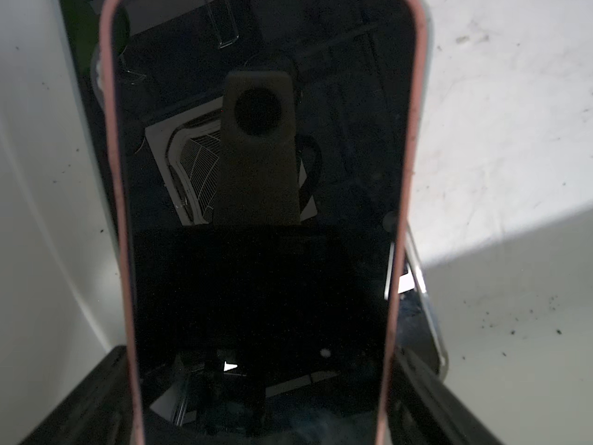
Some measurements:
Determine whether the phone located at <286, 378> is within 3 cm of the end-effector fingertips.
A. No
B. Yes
B.
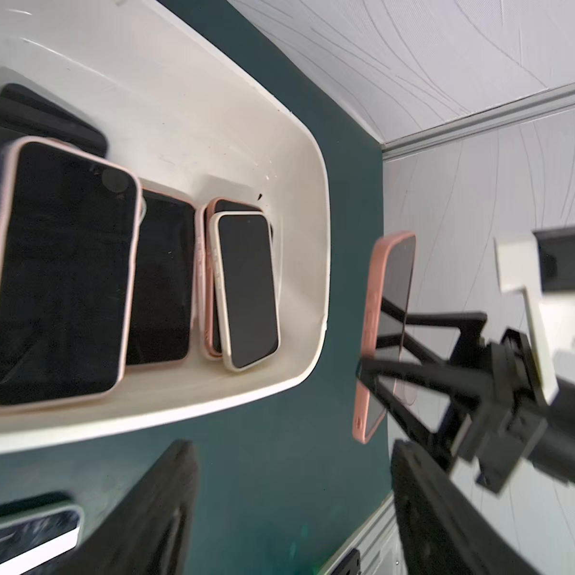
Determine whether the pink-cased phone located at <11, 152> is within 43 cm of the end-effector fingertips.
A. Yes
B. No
A.
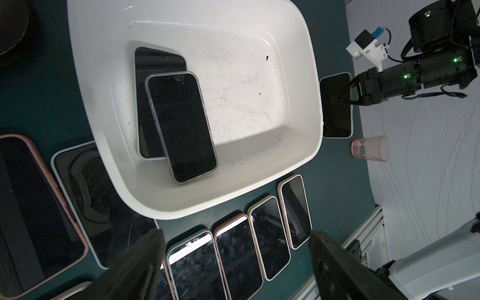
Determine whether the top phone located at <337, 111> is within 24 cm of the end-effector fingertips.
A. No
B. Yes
A.
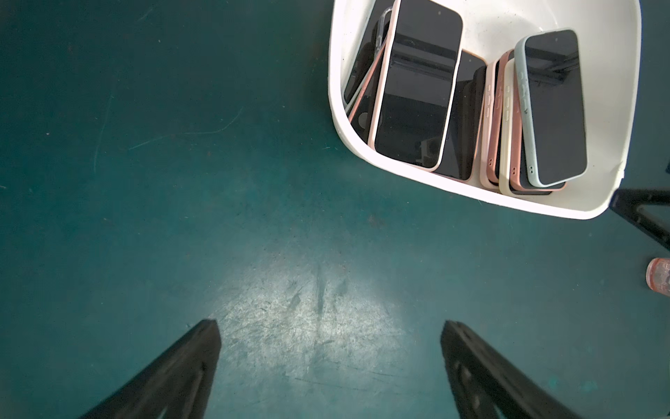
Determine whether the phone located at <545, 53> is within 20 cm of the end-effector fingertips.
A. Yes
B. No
B.
